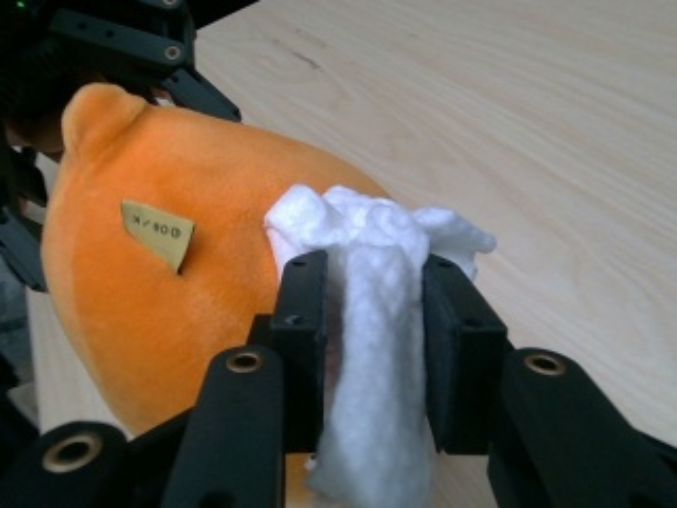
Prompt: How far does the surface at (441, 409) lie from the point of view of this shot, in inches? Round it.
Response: 3 in.

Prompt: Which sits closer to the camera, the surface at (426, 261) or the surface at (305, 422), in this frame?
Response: The surface at (305, 422).

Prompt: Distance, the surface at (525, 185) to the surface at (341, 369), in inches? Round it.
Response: 8 in.

